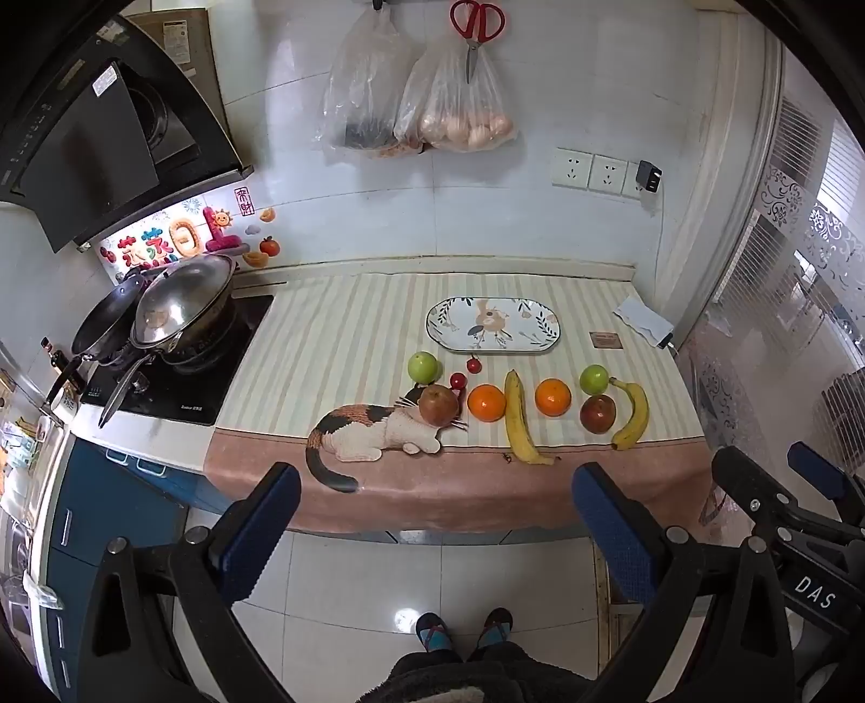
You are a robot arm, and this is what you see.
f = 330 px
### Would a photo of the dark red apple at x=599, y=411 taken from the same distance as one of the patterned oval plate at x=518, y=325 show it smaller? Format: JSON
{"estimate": "yes"}

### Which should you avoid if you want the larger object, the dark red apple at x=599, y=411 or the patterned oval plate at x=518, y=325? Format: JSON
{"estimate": "the dark red apple"}

